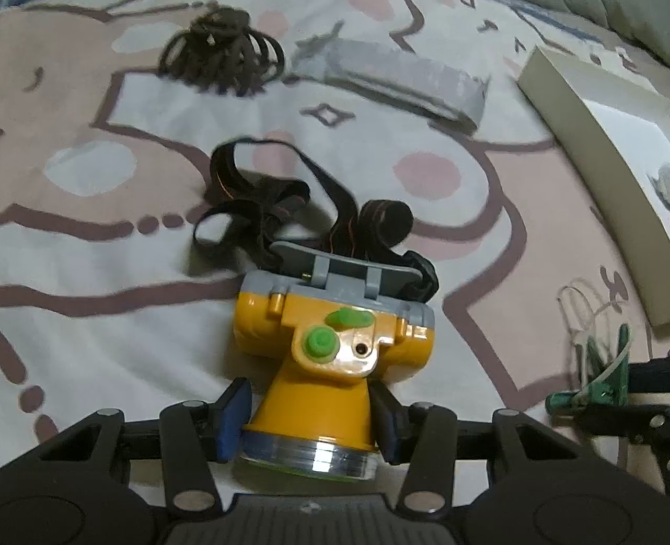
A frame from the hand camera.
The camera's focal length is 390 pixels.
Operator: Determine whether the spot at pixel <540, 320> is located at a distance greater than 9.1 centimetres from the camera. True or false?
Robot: true
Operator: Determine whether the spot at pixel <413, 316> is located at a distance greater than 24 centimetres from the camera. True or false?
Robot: false
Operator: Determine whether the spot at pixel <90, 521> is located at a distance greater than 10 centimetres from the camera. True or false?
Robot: false
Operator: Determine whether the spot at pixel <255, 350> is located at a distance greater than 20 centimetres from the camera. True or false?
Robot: false
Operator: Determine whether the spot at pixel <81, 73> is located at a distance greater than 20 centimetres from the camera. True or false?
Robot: true
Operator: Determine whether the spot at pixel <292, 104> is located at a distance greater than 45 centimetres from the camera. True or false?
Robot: false
